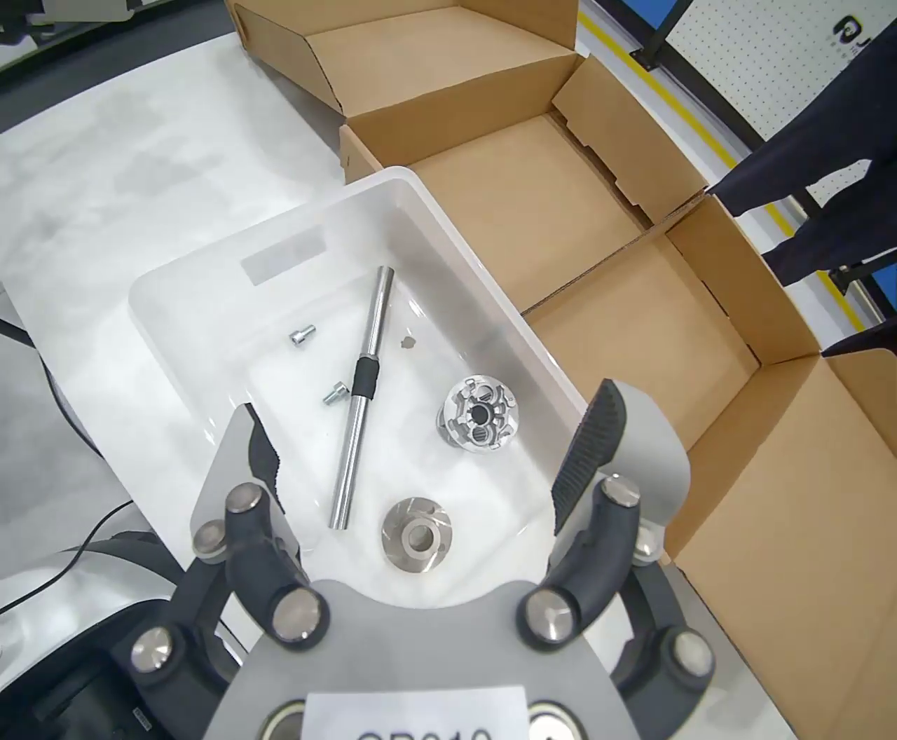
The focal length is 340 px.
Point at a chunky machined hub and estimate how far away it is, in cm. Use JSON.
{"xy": [479, 423], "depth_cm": 25.0}
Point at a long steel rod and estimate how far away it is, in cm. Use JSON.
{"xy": [361, 405], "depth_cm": 27.1}
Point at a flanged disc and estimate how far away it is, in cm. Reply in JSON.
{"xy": [417, 538], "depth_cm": 26.0}
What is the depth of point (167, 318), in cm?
20.2
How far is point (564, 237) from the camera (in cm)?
36.7
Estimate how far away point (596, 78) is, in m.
0.359
